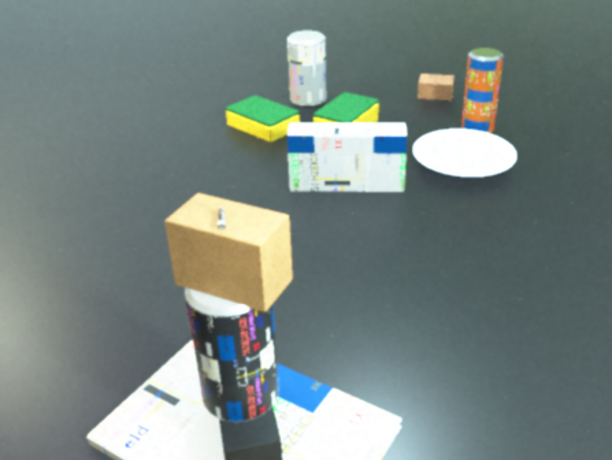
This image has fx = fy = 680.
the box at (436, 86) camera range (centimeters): 121.4
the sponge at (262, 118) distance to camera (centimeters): 110.4
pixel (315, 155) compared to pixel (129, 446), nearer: pixel (129, 446)
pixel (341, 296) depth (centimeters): 77.4
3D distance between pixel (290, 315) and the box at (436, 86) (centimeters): 63.6
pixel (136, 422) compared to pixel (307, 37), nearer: pixel (136, 422)
